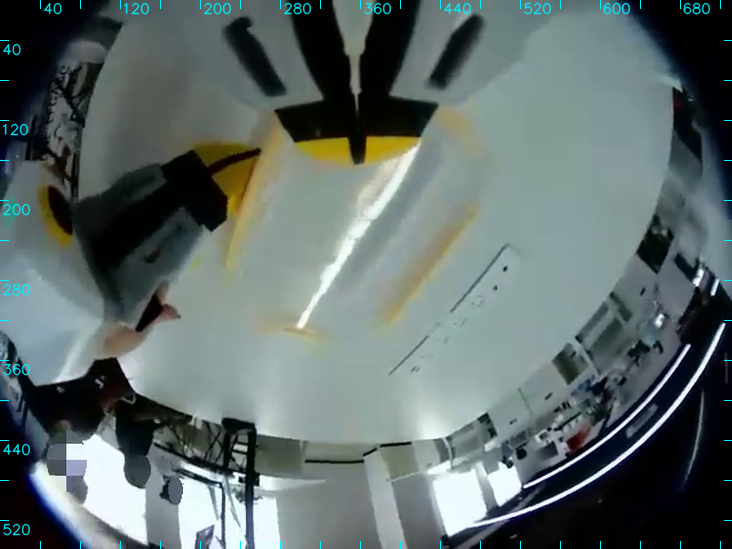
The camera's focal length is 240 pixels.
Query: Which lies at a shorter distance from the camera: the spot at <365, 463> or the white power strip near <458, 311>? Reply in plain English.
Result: The white power strip near <458, 311>, I think.
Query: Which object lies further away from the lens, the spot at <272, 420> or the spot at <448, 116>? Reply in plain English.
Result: The spot at <272, 420> is further.
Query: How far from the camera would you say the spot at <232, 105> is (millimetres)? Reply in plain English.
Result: The spot at <232, 105> sits about 146 mm away.
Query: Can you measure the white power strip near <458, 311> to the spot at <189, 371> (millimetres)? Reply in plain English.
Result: Roughly 482 mm.
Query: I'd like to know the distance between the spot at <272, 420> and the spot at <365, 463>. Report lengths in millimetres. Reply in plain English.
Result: It's about 4589 mm.
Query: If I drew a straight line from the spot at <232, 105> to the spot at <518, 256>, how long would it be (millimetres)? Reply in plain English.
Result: Around 382 mm, point to point.
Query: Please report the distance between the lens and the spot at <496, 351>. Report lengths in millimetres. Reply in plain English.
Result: Looks like 439 mm.
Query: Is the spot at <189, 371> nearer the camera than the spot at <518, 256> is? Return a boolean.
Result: false
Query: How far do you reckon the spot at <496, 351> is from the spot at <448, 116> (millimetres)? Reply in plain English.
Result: Roughly 458 mm in a straight line.
